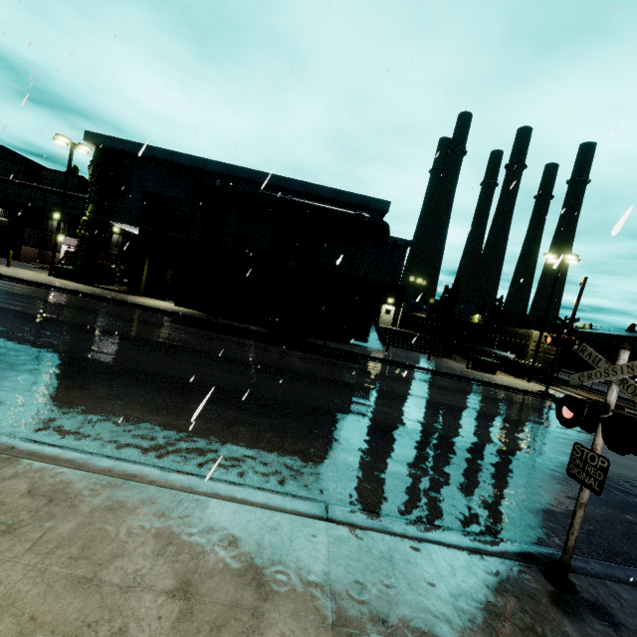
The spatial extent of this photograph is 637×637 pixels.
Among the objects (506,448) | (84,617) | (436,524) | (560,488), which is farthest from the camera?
(506,448)

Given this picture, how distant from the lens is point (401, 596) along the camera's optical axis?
122 inches

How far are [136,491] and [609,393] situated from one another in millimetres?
5562

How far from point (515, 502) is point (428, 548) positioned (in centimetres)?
329

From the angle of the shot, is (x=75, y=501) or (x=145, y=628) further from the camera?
(x=75, y=501)

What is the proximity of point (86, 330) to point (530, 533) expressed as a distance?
1369cm

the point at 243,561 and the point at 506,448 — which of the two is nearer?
the point at 243,561

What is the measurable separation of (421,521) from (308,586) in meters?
2.51

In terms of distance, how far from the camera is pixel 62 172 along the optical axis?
115 ft

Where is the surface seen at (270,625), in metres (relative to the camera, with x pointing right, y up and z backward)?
(-0.39, -2.47, -2.56)

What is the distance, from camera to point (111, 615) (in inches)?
93.7

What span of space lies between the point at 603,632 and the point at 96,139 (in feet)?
101

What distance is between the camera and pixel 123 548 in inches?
116

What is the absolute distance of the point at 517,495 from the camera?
6309 mm

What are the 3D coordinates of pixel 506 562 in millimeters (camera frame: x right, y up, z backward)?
(2300, -2995, -3904)

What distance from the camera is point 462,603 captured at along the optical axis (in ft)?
10.4

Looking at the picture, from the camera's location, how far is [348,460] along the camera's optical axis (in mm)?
6188

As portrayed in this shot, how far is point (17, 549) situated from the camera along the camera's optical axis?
8.90ft

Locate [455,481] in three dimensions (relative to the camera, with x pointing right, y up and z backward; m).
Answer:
(2.71, -3.23, -6.31)

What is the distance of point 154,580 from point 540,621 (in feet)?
12.2

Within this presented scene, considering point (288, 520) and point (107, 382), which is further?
point (107, 382)

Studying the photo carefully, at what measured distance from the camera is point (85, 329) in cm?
1156

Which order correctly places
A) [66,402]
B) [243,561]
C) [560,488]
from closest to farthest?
[243,561] → [66,402] → [560,488]
